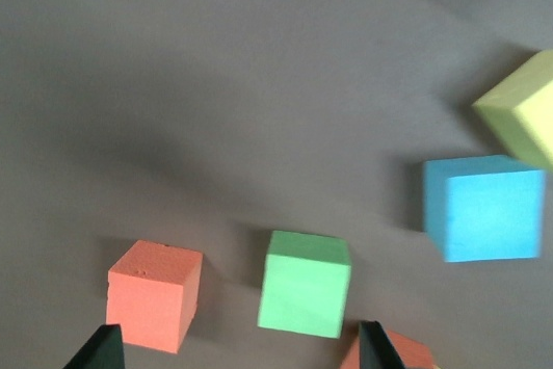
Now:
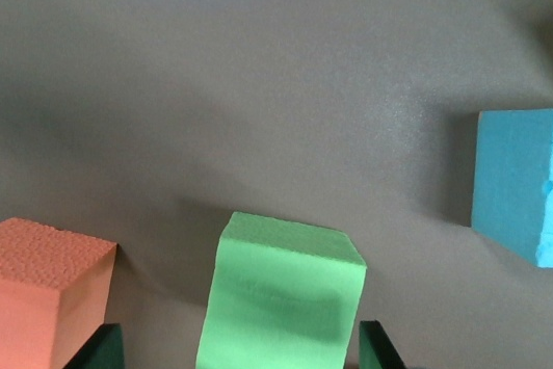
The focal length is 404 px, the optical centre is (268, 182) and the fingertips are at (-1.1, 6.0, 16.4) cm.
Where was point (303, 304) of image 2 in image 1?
[316, 288]
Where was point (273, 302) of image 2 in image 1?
[300, 288]
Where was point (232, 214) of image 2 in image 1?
[272, 233]
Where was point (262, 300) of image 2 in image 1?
[294, 286]
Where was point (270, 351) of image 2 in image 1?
[299, 314]
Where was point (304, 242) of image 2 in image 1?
[316, 252]
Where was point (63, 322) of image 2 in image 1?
[184, 303]
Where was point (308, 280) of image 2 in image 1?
[318, 275]
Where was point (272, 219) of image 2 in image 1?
[298, 234]
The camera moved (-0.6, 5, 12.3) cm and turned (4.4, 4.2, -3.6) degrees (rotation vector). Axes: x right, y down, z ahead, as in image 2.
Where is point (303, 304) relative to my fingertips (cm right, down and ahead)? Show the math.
Same point in image 1: (316, 288)
Lens distortion: small
Without the rotation = (316, 288) rotated by (-4.4, -4.2, 3.6) degrees = (279, 323)
Disparity in x = 279 - 303 = -24 px
Pixels from centre = 279 - 268 = 11 px
Depth = (focal length * move right - pixels from centre * move ahead) / disparity = (404 * (-0.6) - 11 * 12.3) / (-24) = (-242.4 - 135.3) / (-24) = -377.7 / (-24) = 15.7 cm
Right of the camera = (x - centre x) * depth / focal length = (303 - 268) * 15.7 / 404 = 1.4 cm
Down from the camera = (y - centre y) * depth / focal length = (304 - 182) * 15.7 / 404 = 4.7 cm
From the fingertips = (right, down, depth) - fingertips = (1.4, 4.7, 15.7) - (-1.1, 6.0, 16.4) = (2.5, -1.3, -0.7) cm
Between the fingers? maybe
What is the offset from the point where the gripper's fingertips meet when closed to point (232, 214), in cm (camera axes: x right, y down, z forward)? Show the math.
Same point in image 1: (272, 233)
Lens distortion: small
Without the rotation = (272, 233) rotated by (-4.4, -4.2, 3.6) degrees = (238, 264)
Disparity in y = 264 - 214 = 50 px
Pixels from centre = 264 - 182 = 82 px
Depth = (focal length * move down - pixels from centre * move ahead) / disparity = (404 * 5 - 82 * 12.3) / 50 = (2020 - 1008.6) / 50 = 1011.4 / 50 = 20.2 cm
Right of the camera = (x - centre x) * depth / focal length = (232 - 268) * 20.2 / 404 = -1.8 cm
Down from the camera = (y - centre y) * depth / focal length = (214 - 182) * 20.2 / 404 = 1.6 cm
From the fingertips = (right, down, depth) - fingertips = (-1.8, 1.6, 20.2) - (-1.1, 6.0, 16.4) = (-0.7, -4.4, 3.8) cm
Between the fingers? no
